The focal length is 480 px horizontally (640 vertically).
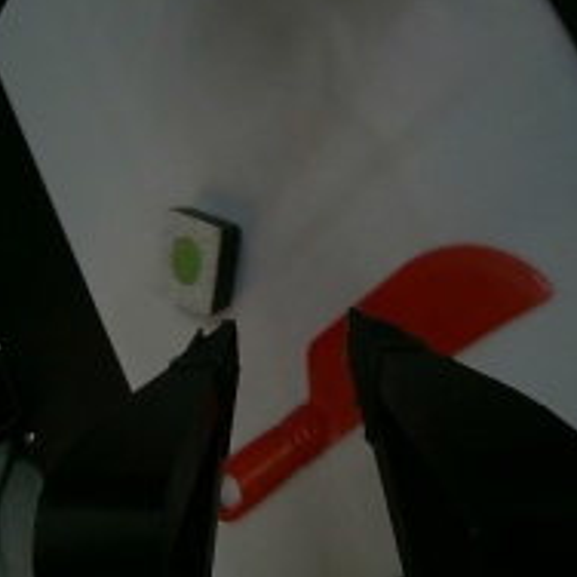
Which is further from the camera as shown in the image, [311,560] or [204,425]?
[311,560]

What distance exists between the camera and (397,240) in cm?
21.5

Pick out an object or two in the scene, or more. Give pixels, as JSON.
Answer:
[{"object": "red knife", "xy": [422, 329]}]

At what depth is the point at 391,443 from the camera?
120mm

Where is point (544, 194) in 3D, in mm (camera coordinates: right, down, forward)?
(101, -28, 192)

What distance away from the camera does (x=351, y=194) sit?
0.727ft

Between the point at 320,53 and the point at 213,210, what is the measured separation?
7.9cm

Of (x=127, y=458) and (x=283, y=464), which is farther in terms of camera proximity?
(x=283, y=464)

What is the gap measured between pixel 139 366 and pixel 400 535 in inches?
7.81

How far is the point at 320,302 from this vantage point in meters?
0.231

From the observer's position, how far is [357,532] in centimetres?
23.2

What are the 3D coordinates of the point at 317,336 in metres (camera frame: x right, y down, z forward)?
(0.014, 0.017, 0.232)

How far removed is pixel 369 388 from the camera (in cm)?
12.9

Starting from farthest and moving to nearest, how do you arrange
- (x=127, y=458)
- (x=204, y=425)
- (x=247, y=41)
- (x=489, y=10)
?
(x=247, y=41) > (x=489, y=10) > (x=204, y=425) > (x=127, y=458)

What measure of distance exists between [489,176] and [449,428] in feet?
0.452

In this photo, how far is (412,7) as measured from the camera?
20.5cm

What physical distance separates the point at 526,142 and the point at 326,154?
3.27 inches

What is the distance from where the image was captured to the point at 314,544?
0.241 metres
